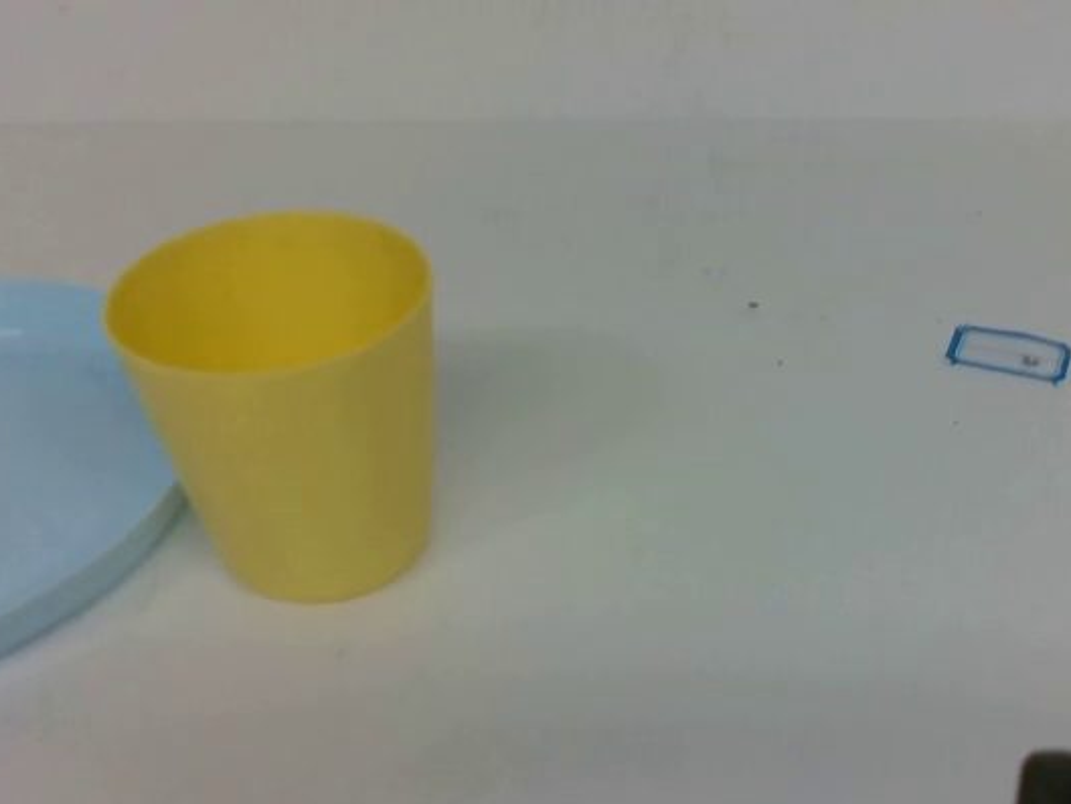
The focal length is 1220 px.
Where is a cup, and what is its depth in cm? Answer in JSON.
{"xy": [282, 406], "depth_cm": 26.9}
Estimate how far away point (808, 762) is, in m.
0.273
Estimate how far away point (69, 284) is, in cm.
41.4
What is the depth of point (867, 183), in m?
0.473
